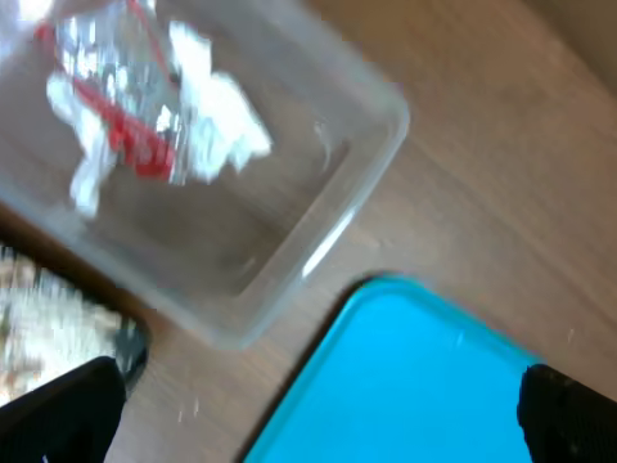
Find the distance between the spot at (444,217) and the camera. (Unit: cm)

around 36.3 cm

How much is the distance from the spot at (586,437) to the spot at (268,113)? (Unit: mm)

around 312 mm

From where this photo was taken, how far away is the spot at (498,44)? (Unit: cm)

around 36.7 cm

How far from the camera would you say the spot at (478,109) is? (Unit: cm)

around 36.6 cm

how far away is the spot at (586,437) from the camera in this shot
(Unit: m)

around 0.071 m

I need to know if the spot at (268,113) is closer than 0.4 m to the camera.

yes

